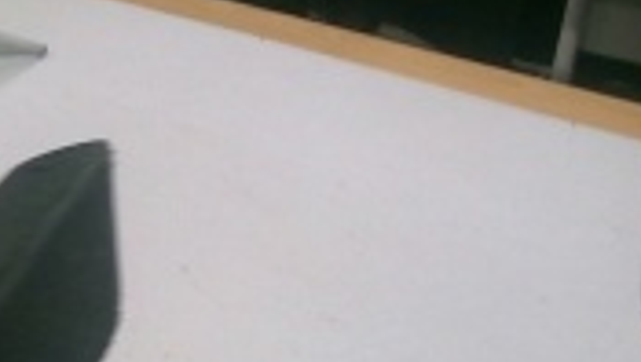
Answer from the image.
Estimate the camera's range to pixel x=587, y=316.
Roughly 295 mm
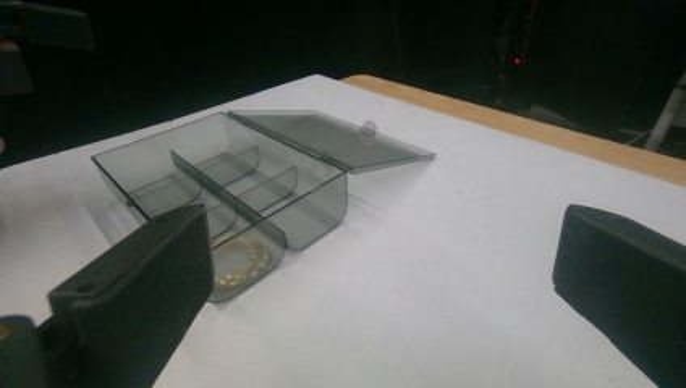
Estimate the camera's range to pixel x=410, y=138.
Roughly 402 mm
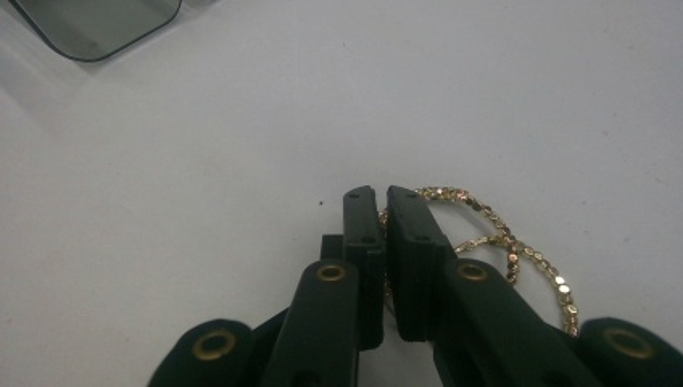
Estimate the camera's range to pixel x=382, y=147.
Roughly 132 mm
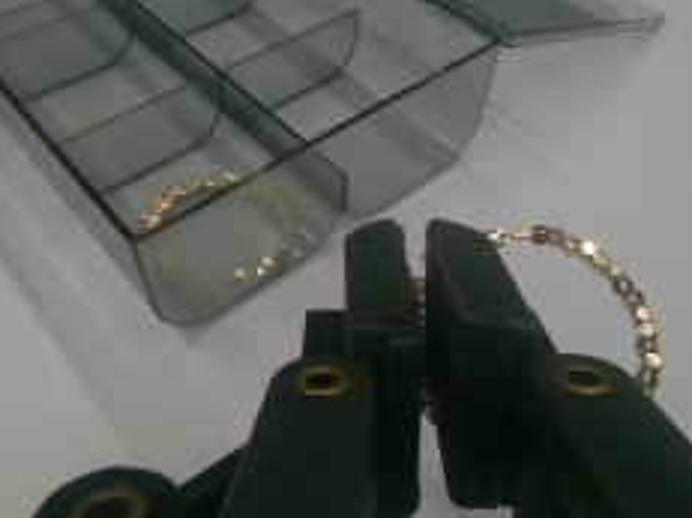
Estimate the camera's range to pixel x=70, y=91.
Roughly 235 mm
